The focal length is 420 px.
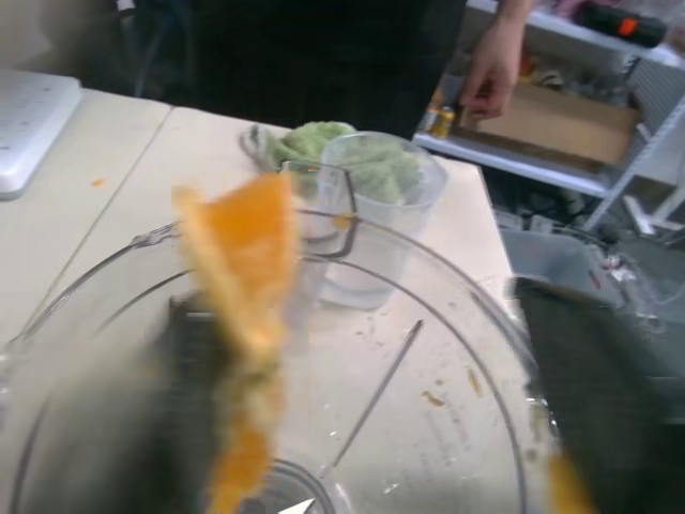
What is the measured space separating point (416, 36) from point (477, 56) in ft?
0.27

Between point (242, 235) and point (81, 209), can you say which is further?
point (81, 209)

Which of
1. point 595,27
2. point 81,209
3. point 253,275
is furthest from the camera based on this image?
point 595,27

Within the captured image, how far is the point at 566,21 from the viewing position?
3.604 ft

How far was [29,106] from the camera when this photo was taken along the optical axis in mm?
409

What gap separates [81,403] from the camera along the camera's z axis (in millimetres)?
115

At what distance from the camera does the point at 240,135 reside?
490 millimetres

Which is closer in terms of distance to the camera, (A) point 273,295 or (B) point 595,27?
(A) point 273,295

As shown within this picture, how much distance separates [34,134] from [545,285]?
0.45 m

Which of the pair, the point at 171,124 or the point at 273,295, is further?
the point at 171,124

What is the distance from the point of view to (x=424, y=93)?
610mm

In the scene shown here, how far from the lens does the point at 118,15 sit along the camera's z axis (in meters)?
0.86

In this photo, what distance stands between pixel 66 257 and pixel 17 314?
2.18 inches

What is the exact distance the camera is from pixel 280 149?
1.462ft

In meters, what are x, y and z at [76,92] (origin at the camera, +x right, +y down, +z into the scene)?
(-0.288, -0.180, 0.458)

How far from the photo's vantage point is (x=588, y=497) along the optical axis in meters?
0.07

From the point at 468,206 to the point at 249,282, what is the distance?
1.453ft

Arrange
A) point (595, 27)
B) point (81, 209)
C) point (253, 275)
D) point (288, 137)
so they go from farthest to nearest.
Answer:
point (595, 27) → point (288, 137) → point (81, 209) → point (253, 275)

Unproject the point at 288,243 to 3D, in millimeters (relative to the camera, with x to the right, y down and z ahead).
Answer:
(-11, -3, 91)

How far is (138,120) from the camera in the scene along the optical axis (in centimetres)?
46.8

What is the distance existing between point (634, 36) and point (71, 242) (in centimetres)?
136.4

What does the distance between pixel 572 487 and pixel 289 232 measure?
2.80 inches

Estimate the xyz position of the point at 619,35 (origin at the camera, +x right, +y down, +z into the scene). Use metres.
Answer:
(0.727, -0.582, 1.100)
